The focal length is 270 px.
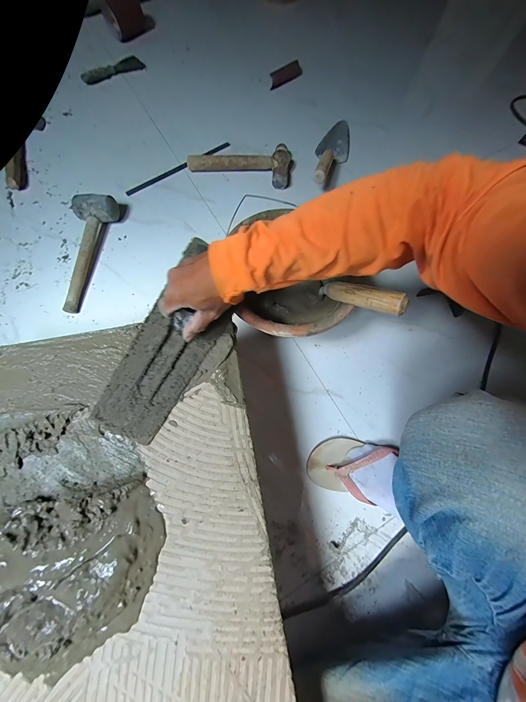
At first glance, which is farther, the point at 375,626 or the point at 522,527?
the point at 375,626

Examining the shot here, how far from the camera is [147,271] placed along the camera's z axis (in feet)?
2.18

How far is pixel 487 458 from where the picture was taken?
0.18 meters

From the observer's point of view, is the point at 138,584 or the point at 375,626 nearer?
the point at 138,584

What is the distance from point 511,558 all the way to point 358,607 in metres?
0.42

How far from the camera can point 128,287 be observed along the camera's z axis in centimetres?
65.6

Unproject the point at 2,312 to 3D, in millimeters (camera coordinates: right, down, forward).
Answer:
(-611, -90, 630)

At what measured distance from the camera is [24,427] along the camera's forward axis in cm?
36.7

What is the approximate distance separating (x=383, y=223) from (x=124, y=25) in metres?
1.41

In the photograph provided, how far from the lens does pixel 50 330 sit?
60.8 cm

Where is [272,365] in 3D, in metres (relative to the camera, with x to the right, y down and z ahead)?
(0.020, 0.033, 0.600)

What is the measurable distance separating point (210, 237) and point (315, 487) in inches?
25.18

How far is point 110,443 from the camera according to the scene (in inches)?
14.43

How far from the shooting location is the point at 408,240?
240 millimetres

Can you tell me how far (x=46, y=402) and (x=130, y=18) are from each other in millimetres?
1403

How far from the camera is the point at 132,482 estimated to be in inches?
13.58

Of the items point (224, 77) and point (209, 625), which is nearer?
point (209, 625)

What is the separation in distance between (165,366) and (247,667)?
1.208ft

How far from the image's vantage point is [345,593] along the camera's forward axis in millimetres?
478

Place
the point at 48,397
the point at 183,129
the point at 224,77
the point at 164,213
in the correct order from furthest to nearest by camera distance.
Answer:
the point at 224,77
the point at 183,129
the point at 164,213
the point at 48,397

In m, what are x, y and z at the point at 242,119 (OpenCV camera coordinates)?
(-0.066, -0.753, 0.873)

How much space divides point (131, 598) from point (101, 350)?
316mm

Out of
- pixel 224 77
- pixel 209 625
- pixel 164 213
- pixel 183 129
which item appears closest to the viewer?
pixel 209 625
